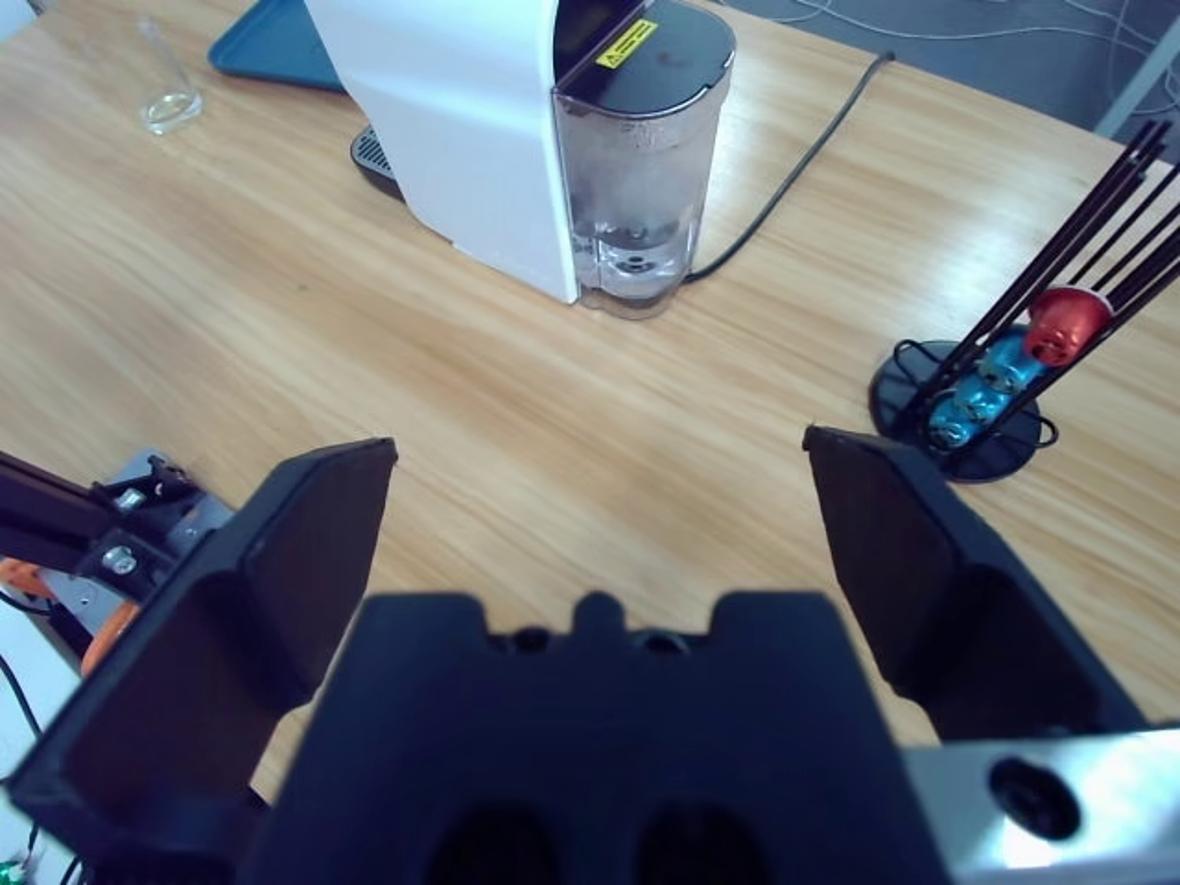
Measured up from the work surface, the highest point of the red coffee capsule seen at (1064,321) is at 14.3cm.
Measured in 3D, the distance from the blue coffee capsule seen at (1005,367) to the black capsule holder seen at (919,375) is 10.4cm.
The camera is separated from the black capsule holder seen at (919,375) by 38.4cm.
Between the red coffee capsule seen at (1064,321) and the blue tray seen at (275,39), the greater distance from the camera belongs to the blue tray.
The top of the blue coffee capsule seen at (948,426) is 4.5cm above the work surface.
